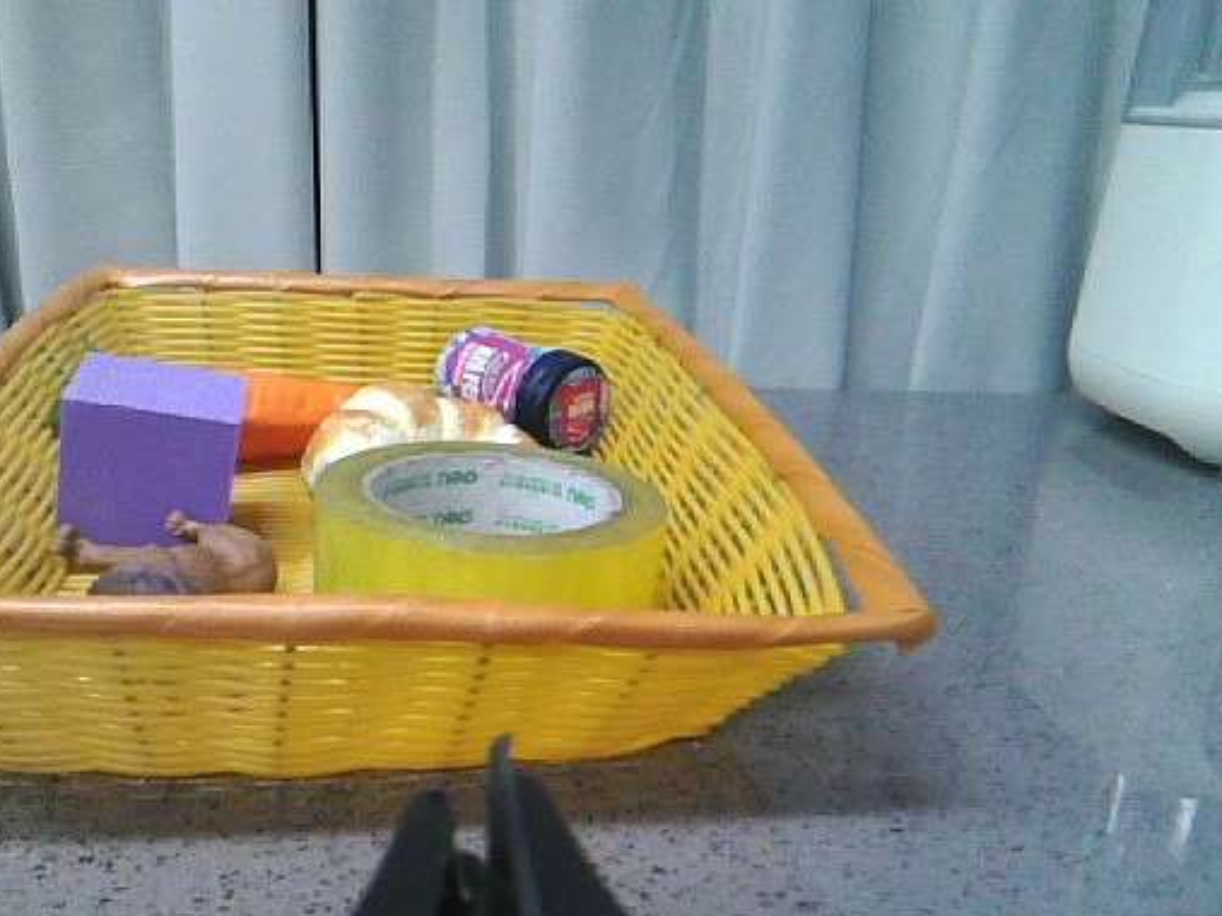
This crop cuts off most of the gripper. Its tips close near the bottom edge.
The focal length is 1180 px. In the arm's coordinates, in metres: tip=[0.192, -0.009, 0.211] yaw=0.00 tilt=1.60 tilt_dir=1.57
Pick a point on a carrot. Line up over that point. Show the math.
Carrot: at (302, 410)
Going straight down, the gripper lands: below the picture
Gap right in the picture ≈ -0.076 m
Gap up in the picture ≈ 0.419 m
Picture right, in the arm's axes = (cos(yaw), sin(yaw)) = (cos(0.00), sin(0.00)) = (1.000, 0.000)
Picture up, in the arm's axes = (-sin(yaw), cos(yaw)) = (0.000, 1.000)
Move = gap right × picture right + gap up × picture up = -0.076 × (1.000, 0.000) + 0.419 × (0.000, 1.000) = (-0.076, 0.419) m
New position = tip + move = (0.192, -0.009) + (-0.076, 0.419) = (0.116, 0.410) m
Length of the move = √((-0.076)² + 0.419²) = 0.426 m
Lined up to begin with (within 0.02 m)? 0.426 ≥ 0.02, so no
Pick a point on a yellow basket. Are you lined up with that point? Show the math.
Yellow basket: at (324, 618)
Going straight down, the gripper lands: below the picture
Gap right in the picture ≈ -0.035 m
Gap up in the picture ≈ 0.149 m
Picture right, in the arm's axes = (cos(yaw), sin(yaw)) = (cos(0.00), sin(0.00)) = (1.000, 0.000)
Picture up, in the arm's axes = (-sin(yaw), cos(yaw)) = (0.000, 1.000)
Move = gap right × picture right + gap up × picture up = -0.035 × (1.000, 0.000) + 0.149 × (0.000, 1.000) = (-0.035, 0.149) m
New position = tip + move = (0.192, -0.009) + (-0.035, 0.149) = (0.157, 0.140) m
Length of the move = √((-0.035)² + 0.149²) = 0.153 m
Lined up (within 0.02 m)? 0.153 ≥ 0.02, so no
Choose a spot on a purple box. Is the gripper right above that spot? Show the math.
Purple box: at (148, 444)
Going straight down, the gripper lands: below the picture
Gap right in the picture ≈ -0.114 m
Gap up in the picture ≈ 0.304 m
Picture right, in the arm's axes = (cos(yaw), sin(yaw)) = (cos(0.00), sin(0.00)) = (1.000, 0.000)
Picture up, in the arm's axes = (-sin(yaw), cos(yaw)) = (0.000, 1.000)
Move = gap right × picture right + gap up × picture up = -0.114 × (1.000, 0.000) + 0.304 × (0.000, 1.000) = (-0.114, 0.304) m
New position = tip + move = (0.192, -0.009) + (-0.114, 0.304) = (0.078, 0.295) m
Length of the move = √((-0.114)² + 0.304²) = 0.325 m
Lined up (within 0.02 m)? 0.325 ≥ 0.02, so no
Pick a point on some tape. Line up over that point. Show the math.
Tape: at (490, 562)
Going straight down, the gripper lands: below the picture
Gap right in the picture ≈ 0.003 m
Gap up in the picture ≈ 0.203 m
Picture right, in the arm's axes = (cos(yaw), sin(yaw)) = (cos(0.00), sin(0.00)) = (1.000, 0.000)
Picture up, in the arm's axes = (-sin(yaw), cos(yaw)) = (0.000, 1.000)
Move = gap right × picture right + gap up × picture up = 0.003 × (1.000, 0.000) + 0.203 × (0.000, 1.000) = (0.003, 0.203) m
New position = tip + move = (0.192, -0.009) + (0.003, 0.203) = (0.195, 0.194) m
Length of the move = √(0.003² + 0.203²) = 0.203 m
Lined up to begin with (within 0.02 m)? 0.203 ≥ 0.02, so no
